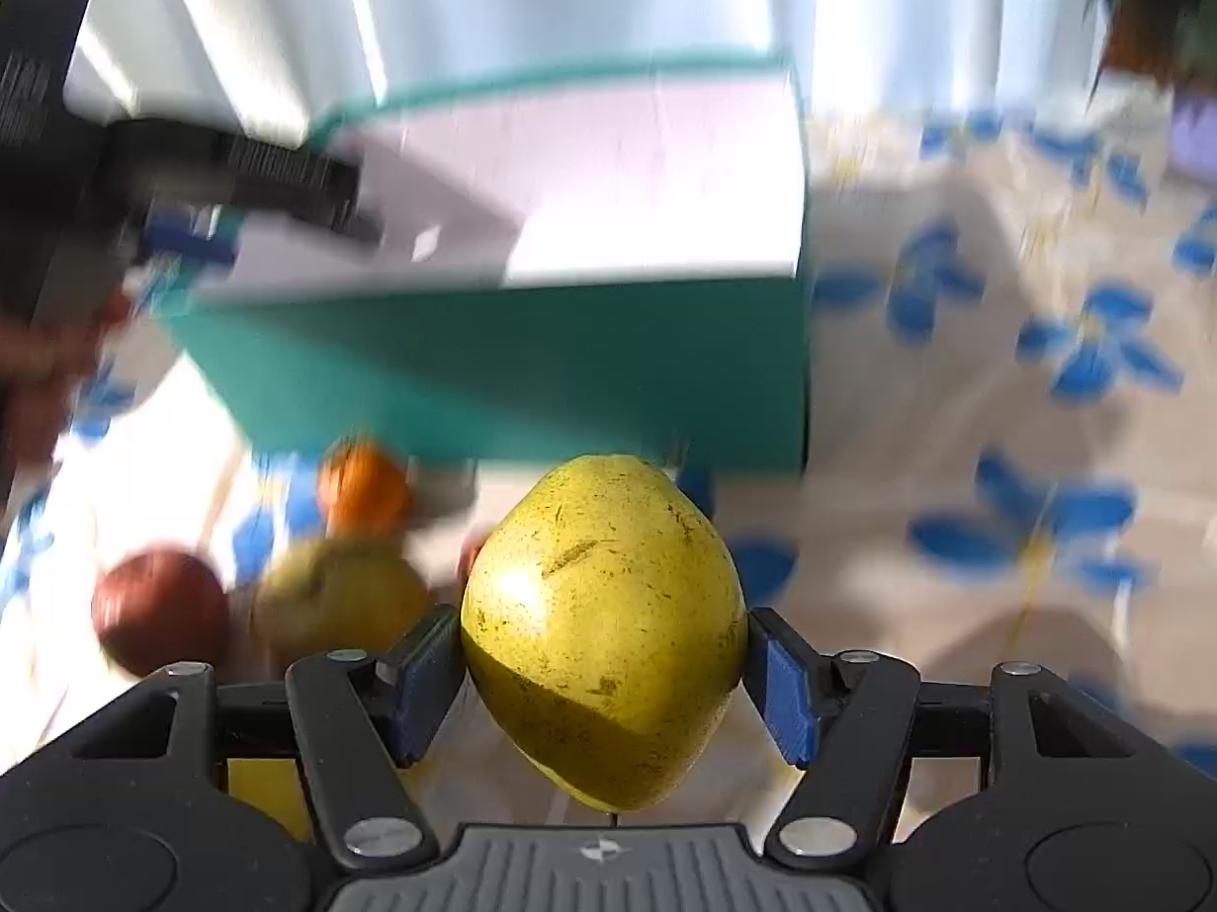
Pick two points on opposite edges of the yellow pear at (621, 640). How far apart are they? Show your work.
Real size ≈ 4.9 cm
Edge pixels: (502, 522), (712, 731)
Size in the image = sqrt((712 - 502)^2 + (731 - 522)^2) = 296 px
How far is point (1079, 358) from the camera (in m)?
0.310
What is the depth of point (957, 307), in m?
0.346
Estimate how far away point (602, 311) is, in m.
0.241
